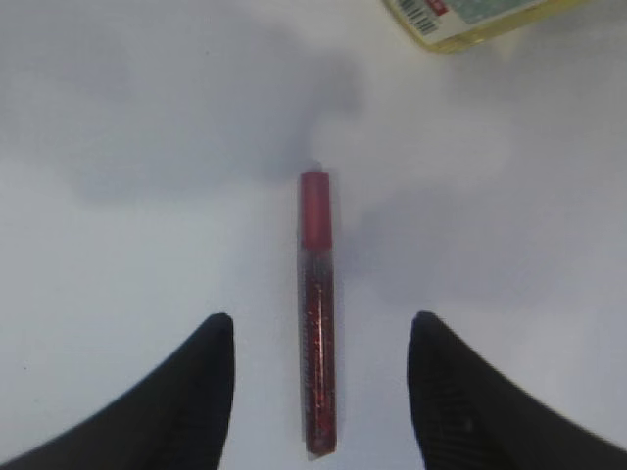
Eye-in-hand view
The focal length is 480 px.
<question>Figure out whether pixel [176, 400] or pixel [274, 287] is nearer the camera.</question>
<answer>pixel [176, 400]</answer>
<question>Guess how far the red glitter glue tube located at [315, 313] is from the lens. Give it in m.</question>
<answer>0.203</answer>
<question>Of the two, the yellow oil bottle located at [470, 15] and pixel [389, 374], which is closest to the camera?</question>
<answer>yellow oil bottle located at [470, 15]</answer>
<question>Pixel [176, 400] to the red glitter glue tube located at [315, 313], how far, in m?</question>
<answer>0.126</answer>
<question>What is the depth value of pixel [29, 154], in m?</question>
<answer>0.184</answer>
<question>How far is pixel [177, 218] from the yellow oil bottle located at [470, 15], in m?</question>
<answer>0.137</answer>
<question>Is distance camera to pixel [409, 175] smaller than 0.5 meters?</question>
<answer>yes</answer>
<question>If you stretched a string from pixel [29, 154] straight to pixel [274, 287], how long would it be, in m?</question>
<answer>0.108</answer>
